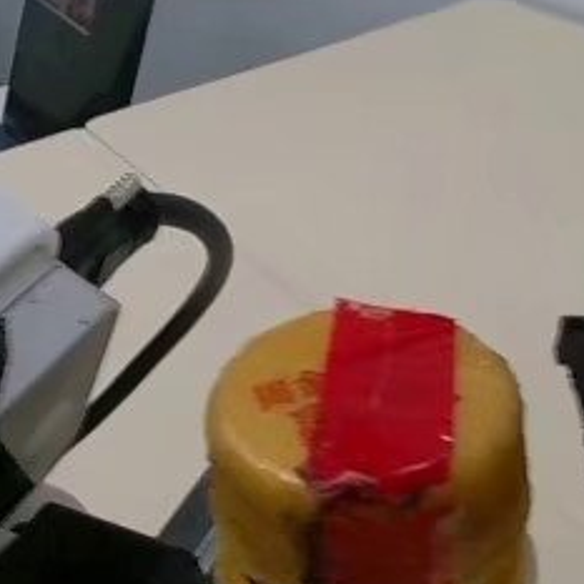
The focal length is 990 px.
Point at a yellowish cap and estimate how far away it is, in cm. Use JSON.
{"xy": [271, 515], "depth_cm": 7.8}
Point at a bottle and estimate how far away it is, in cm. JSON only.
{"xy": [364, 427], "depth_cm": 7.9}
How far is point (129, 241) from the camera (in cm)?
15.9
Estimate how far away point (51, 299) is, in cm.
12.9
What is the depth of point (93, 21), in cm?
95.7
